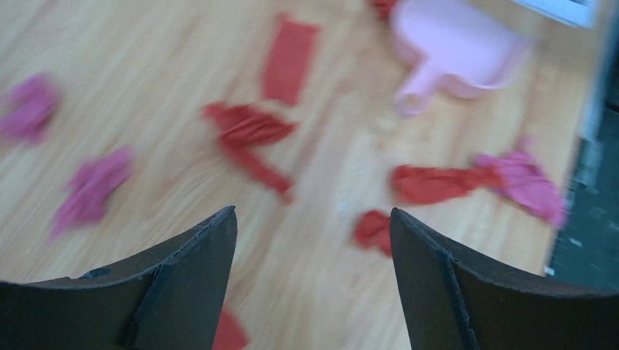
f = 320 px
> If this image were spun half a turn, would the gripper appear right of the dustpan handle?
Yes.
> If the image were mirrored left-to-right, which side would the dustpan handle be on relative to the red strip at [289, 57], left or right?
Left.
